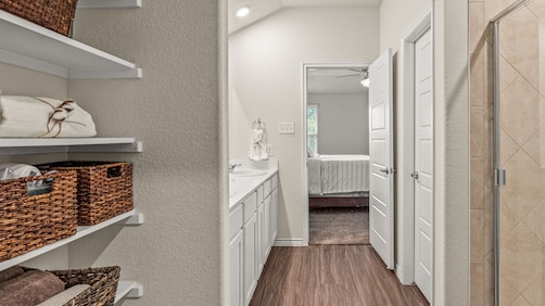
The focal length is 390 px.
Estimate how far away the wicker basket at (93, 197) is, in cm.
127.3
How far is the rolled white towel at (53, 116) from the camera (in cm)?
106.1
